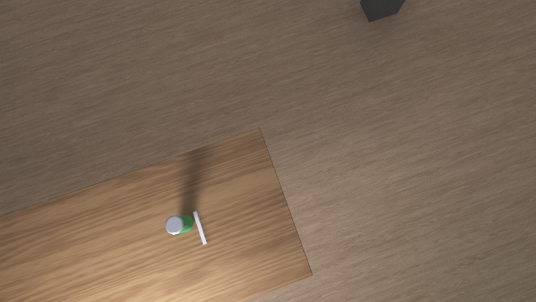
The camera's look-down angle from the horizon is 79 deg.
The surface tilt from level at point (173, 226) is 0 deg.
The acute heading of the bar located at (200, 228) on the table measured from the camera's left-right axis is 69 deg.
